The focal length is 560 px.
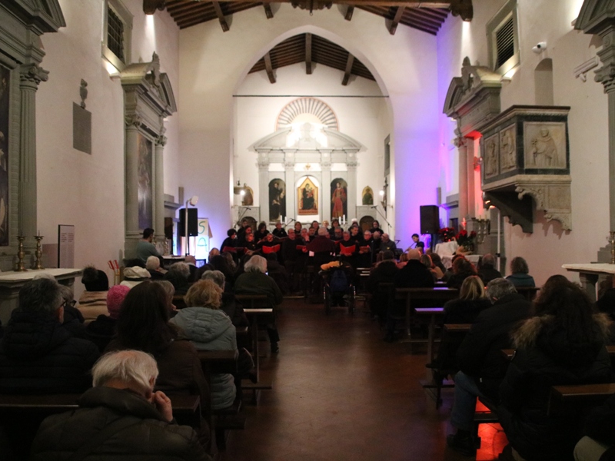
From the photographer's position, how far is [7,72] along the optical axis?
655 centimetres

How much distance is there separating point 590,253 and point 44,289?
7.28 meters

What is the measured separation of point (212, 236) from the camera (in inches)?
637

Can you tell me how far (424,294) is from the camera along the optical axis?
23.8ft

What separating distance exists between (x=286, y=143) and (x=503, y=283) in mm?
20061

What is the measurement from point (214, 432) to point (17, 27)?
5346 millimetres

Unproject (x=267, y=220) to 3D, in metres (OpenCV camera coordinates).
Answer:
(-1.66, -0.43, 23.15)

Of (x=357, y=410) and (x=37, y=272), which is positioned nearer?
(x=357, y=410)

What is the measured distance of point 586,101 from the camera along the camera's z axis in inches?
310

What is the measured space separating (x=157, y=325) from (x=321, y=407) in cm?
235

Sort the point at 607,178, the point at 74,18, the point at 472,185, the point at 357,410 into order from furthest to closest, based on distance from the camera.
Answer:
the point at 472,185
the point at 74,18
the point at 607,178
the point at 357,410

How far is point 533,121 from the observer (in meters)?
8.39

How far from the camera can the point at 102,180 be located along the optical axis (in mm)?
10088

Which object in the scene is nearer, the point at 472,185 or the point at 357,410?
the point at 357,410

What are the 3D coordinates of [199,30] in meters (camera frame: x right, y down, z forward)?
(-3.10, -5.75, 16.20)

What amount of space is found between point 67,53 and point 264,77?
1501cm

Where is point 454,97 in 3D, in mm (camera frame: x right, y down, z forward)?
(3582, -3245, 13563)

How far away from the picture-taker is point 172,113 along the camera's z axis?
14.6 m

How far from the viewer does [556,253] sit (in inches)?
350

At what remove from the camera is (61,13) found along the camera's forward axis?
23.9ft

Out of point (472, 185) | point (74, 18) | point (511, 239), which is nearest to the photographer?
point (74, 18)

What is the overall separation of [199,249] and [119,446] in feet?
47.7

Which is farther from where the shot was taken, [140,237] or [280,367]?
[140,237]
